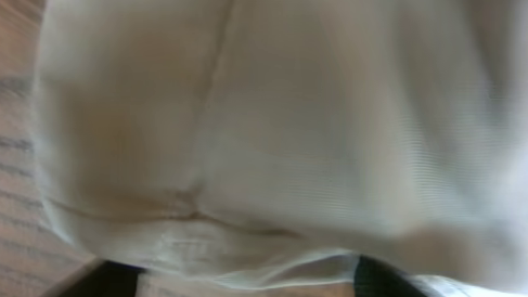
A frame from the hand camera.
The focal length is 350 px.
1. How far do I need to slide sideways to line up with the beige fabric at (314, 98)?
right by 1.5 centimeters
